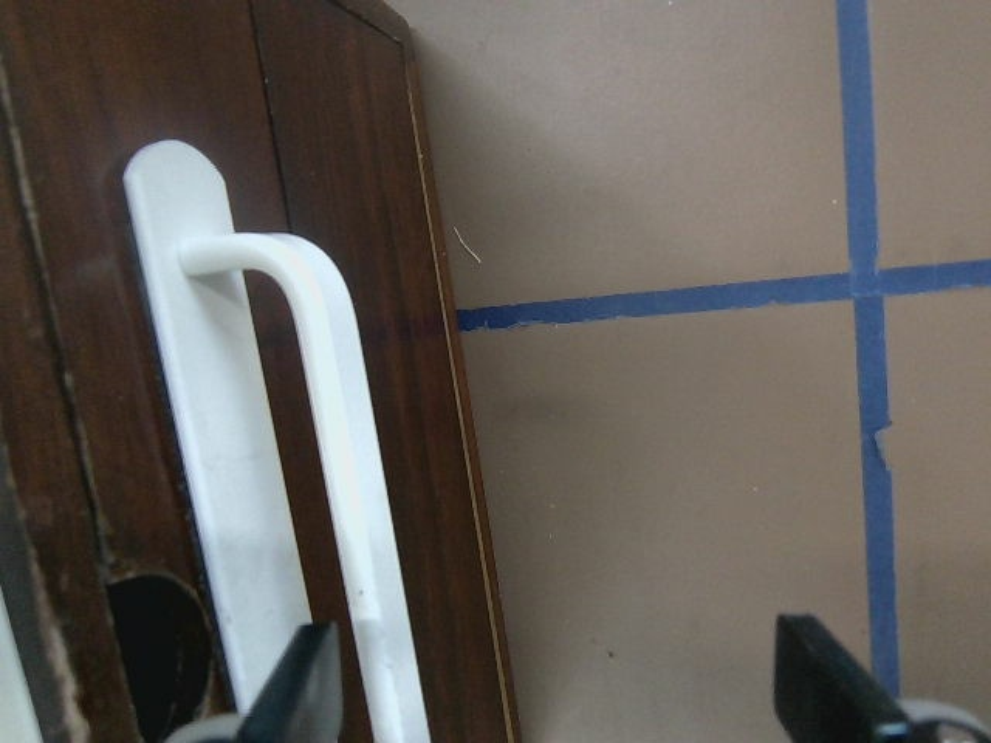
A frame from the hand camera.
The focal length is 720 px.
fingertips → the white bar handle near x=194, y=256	4.4 in
